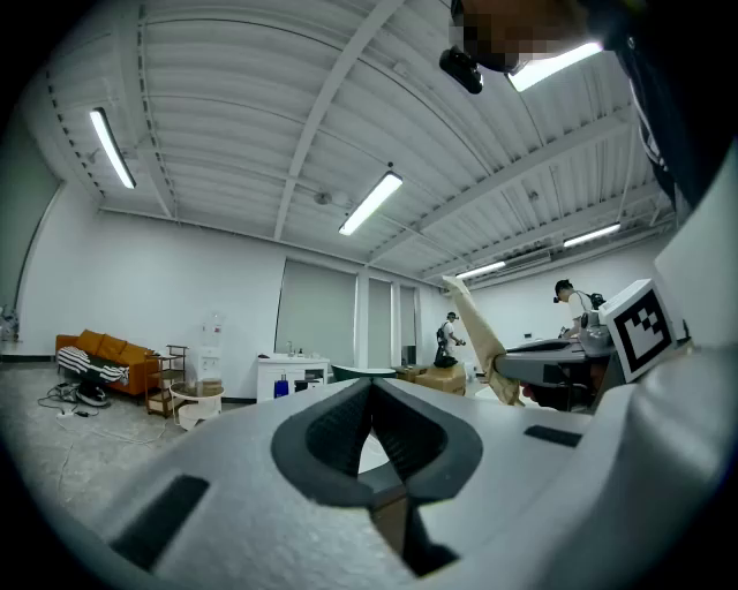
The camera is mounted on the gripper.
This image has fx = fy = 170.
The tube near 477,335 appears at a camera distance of 192 millimeters.
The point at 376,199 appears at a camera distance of 1802 millimeters.
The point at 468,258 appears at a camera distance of 3625 millimeters.
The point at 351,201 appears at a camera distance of 1991 millimeters.
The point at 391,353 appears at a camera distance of 3971 millimeters.
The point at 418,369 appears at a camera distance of 3231 millimeters.
